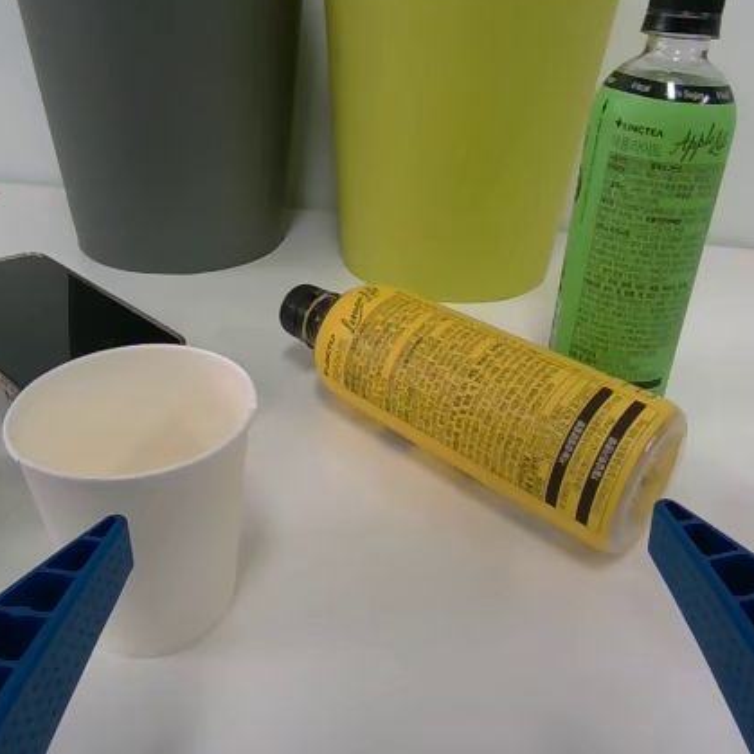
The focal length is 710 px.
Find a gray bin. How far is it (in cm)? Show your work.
Location: (168, 76)
Edge pixels: (38, 80), (292, 98)
Size in the image = √((292 − 38)² + (98 − 80)²) = 255 px
Physical size ≈ 16.5 cm
Distance = focal length × physical size / size in the image = 710 × 16.5 / 255 = 45.9 cm
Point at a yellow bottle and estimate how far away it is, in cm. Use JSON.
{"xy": [591, 456], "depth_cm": 25.4}
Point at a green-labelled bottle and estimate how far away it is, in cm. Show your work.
Location: (655, 148)
Edge pixels: (581, 158), (717, 194)
Size in the image = √((717 − 581)² + (194 − 158)²) = 141 px
Physical size ≈ 6.1 cm
Distance = focal length × physical size / size in the image = 710 × 6.1 / 141 = 30.7 cm
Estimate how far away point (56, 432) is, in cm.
22.4
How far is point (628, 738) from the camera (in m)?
0.212
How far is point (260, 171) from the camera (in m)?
0.498
